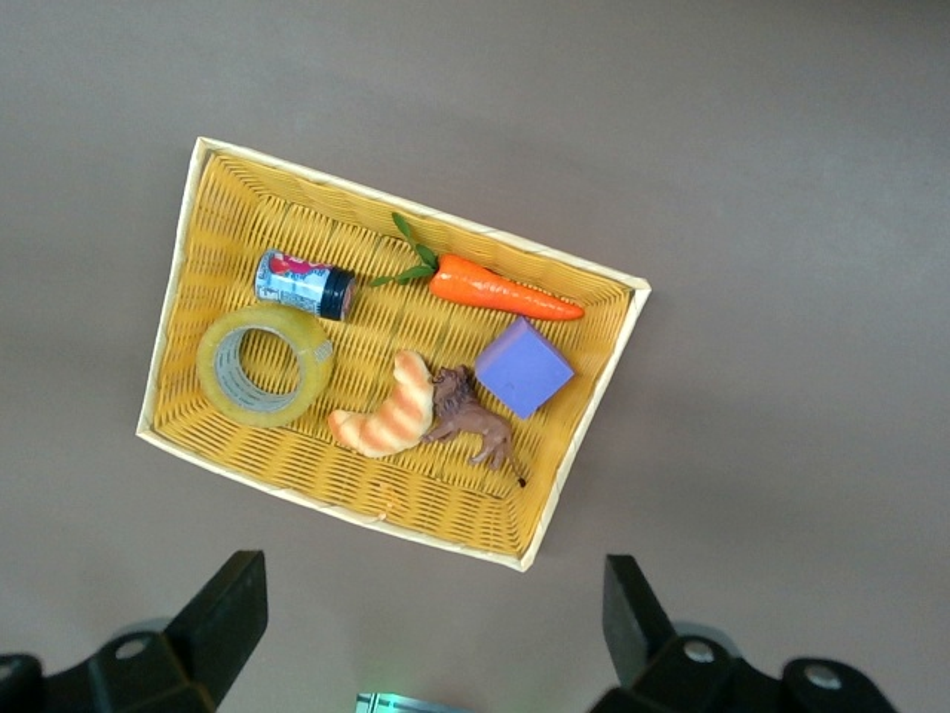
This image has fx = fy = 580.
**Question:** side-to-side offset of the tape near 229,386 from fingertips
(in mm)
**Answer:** 218 millimetres to the left to line up with the tape near 229,386.

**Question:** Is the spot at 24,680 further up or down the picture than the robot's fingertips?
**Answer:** The spot at 24,680 is further down in the picture.

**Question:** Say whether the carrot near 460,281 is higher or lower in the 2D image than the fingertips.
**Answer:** In the 2D image, the carrot near 460,281 appears higher than the fingertips.

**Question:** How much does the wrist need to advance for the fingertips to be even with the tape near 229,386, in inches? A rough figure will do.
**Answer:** 15 inches forward.

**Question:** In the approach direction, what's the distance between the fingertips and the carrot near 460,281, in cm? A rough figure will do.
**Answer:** 36 centimetres from the fingertips.

